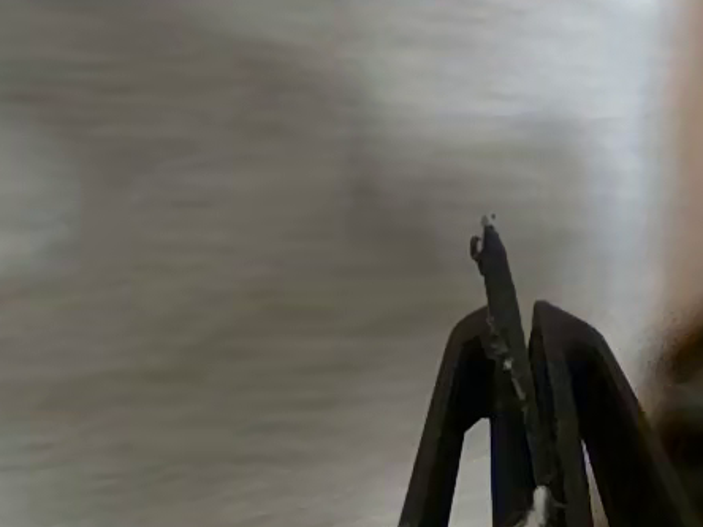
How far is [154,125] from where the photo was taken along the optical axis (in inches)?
7.67

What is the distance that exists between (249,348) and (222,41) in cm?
7.0

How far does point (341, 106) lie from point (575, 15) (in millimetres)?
57

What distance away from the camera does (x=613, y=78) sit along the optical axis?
24.1 cm

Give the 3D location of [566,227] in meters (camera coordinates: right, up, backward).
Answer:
(0.054, 0.009, -0.257)

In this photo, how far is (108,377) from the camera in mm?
217

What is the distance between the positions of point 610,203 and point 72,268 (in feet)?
0.438

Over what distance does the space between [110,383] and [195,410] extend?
22mm

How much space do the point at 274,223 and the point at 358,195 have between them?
0.063ft

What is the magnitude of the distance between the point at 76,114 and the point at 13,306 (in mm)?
40

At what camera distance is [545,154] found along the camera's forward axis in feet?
0.793

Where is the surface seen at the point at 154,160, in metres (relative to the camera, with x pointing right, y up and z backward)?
(-0.036, 0.018, -0.198)

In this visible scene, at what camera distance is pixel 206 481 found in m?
0.245

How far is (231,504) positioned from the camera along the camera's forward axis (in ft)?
0.827

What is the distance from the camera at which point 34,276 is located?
0.199 metres

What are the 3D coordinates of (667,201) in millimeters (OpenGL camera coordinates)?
(85, 16, -273)

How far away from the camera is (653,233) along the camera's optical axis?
0.904 ft

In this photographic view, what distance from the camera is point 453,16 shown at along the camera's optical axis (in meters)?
0.210
